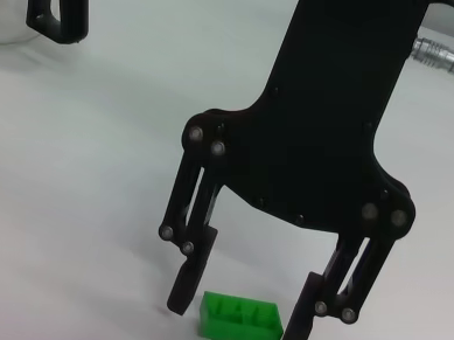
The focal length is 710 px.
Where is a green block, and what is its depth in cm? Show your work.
Location: (238, 319)
Endpoints: (200, 314), (281, 328)
Span in the image = sqrt((281 - 200)^2 + (328 - 314)^2) = 82 px
Physical span ≈ 3.3 cm
Depth = focal length * physical span / span in the image = 710 * 3.3 / 82 = 28.6 cm
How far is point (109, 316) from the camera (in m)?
0.286
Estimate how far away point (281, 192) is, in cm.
25.7
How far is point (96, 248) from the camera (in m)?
0.321
